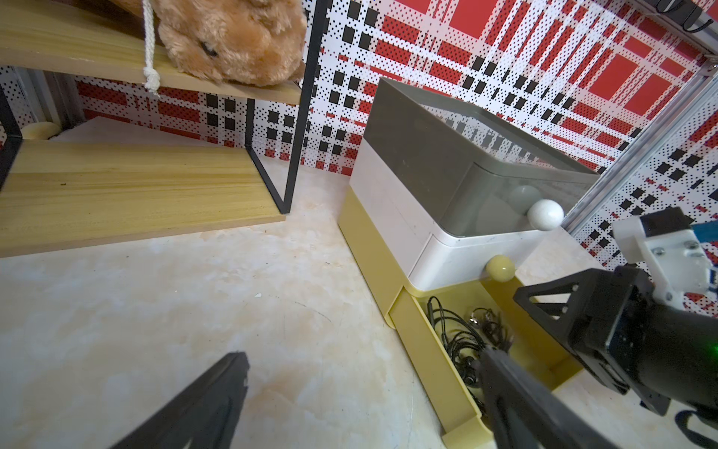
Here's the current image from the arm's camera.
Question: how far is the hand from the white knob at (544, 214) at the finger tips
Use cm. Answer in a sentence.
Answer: Distance from the claw tips to the white knob at (544, 214) is estimated at 22.8 cm.

